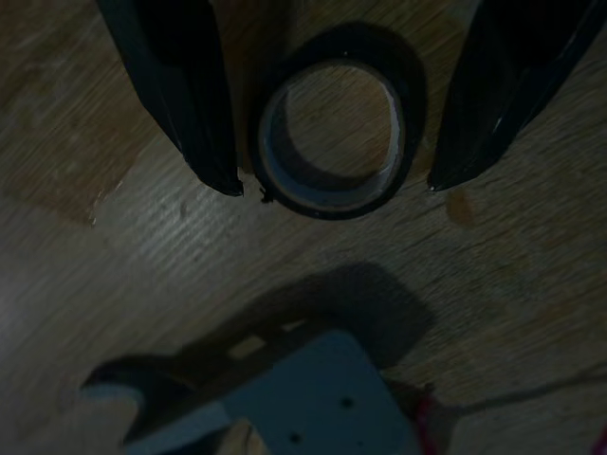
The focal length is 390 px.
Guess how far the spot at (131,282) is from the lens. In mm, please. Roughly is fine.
127
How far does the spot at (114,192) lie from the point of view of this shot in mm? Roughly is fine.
115
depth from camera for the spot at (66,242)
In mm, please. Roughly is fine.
122
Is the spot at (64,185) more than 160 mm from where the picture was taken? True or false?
false
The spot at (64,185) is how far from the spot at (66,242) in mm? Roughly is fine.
19
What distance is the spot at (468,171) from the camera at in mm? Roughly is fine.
90
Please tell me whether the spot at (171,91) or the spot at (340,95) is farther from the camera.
spot at (340,95)
